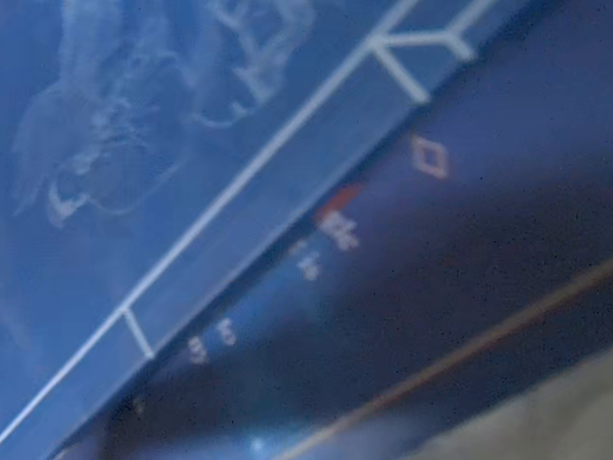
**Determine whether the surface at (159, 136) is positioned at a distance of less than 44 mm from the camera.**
no

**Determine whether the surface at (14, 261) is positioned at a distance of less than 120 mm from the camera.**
yes

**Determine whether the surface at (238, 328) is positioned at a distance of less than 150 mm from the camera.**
yes

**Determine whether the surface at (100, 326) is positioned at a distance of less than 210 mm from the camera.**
yes

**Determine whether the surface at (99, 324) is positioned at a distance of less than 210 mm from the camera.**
yes

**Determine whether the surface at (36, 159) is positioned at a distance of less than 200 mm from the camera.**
yes

